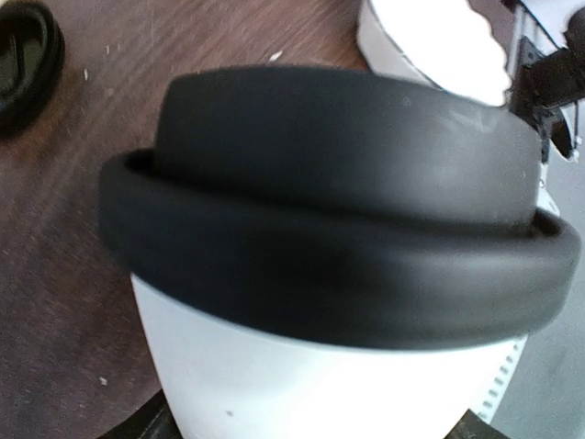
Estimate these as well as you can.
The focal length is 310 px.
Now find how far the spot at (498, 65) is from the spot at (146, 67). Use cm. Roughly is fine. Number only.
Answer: 26
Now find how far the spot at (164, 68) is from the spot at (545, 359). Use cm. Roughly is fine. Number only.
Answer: 42
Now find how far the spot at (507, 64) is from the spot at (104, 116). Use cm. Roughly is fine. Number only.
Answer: 40
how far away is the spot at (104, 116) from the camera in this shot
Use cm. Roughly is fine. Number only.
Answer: 15
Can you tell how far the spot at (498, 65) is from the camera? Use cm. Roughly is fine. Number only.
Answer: 19
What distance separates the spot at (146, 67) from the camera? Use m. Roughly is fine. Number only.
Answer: 0.16
